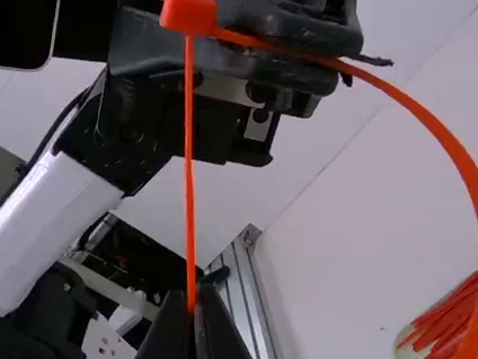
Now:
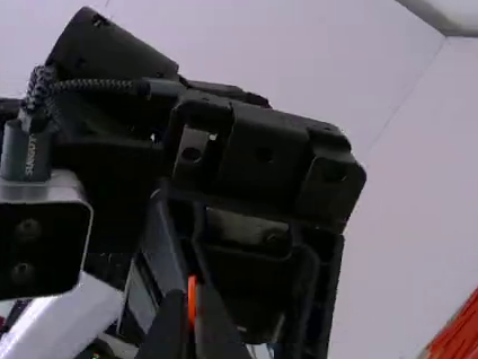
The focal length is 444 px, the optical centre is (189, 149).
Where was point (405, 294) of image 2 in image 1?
[396, 265]
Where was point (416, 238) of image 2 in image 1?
[417, 210]
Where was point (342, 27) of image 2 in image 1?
out of view
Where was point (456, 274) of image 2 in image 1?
[454, 253]
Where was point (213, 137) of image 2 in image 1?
moved
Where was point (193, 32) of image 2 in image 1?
out of view
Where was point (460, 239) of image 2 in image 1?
[465, 218]
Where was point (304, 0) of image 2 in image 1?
out of view
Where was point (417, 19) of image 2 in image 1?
out of view
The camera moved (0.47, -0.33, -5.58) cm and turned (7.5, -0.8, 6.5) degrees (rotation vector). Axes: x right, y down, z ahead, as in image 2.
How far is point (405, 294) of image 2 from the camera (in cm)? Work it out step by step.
Same point in image 1: (396, 265)
Lens distortion: small
With the camera's turn undone = (396, 265) rotated by (-7.5, 0.8, -6.5) degrees = (428, 304)
Disparity in x = 428 - 405 = 23 px
Pixels from centre = 428 - 189 = 239 px
Depth = (focal length * move right - pixels from centre * move ahead) / disparity = (444 * 0.47 - 239 * (-5.58)) / 23 = (208.68 - (-1333.62)) / 23 = 1542.3 / 23 = 67.1 cm
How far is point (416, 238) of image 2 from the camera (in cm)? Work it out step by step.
Same point in image 1: (417, 210)
Lens distortion: small
With the camera's turn undone = (417, 210) rotated by (-7.5, 0.8, -6.5) degrees = (439, 243)
Disparity in x = 439 - 416 = 23 px
Pixels from centre = 439 - 189 = 250 px
Depth = (focal length * move right - pixels from centre * move ahead) / disparity = (444 * 0.47 - 250 * (-5.58)) / 23 = (208.68 - (-1395)) / 23 = 1603.68 / 23 = 69.7 cm
